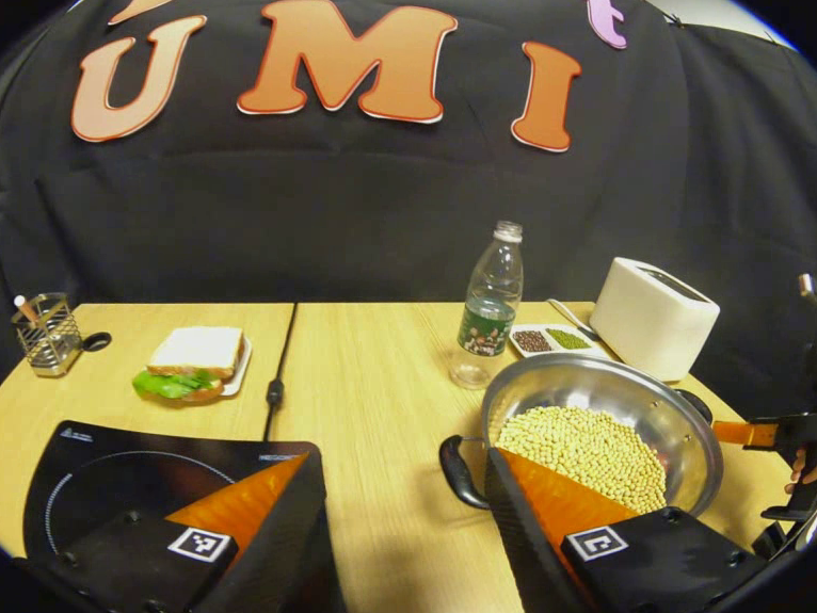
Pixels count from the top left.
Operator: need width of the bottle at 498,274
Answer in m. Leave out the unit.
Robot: 0.06
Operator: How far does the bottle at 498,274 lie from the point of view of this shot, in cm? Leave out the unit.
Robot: 36
